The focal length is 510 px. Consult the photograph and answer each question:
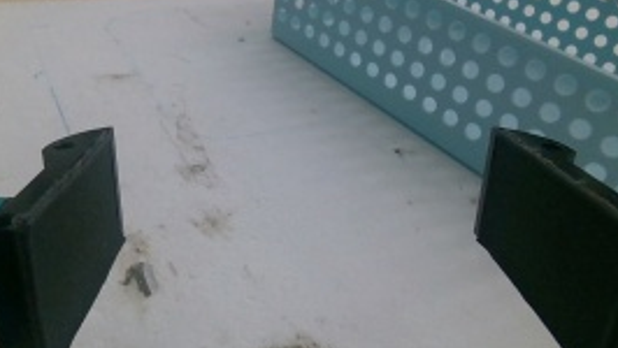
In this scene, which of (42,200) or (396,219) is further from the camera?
(396,219)

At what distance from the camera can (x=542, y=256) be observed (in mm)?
91

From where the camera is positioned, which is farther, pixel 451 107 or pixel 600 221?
pixel 451 107

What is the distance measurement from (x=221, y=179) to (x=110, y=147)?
15.9 cm

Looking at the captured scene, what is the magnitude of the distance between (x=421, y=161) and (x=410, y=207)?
1.78 inches

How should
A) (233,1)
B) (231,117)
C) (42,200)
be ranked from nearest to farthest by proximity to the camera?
(42,200)
(231,117)
(233,1)

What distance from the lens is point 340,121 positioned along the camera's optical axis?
313mm

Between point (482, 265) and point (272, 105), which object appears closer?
point (482, 265)

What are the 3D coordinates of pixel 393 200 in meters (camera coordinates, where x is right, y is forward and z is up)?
(0.042, 0.264, -0.013)

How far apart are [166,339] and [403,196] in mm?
143

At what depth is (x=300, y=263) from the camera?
218 mm

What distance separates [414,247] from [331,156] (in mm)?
70

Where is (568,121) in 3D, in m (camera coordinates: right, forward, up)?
(0.124, 0.255, 0.026)

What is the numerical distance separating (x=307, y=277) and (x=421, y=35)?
163mm

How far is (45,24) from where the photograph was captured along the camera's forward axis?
33.7cm

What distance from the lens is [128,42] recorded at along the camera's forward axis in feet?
1.11

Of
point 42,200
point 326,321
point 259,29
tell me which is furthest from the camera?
point 259,29

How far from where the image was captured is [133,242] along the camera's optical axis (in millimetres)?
207

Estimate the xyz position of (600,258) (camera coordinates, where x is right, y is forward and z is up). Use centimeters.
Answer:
(4.2, 7.8, -1.2)

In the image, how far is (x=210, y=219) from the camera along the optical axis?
22.7cm

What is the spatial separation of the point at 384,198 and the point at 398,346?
86 mm

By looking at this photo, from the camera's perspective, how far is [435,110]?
0.31 metres

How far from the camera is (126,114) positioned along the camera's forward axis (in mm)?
274
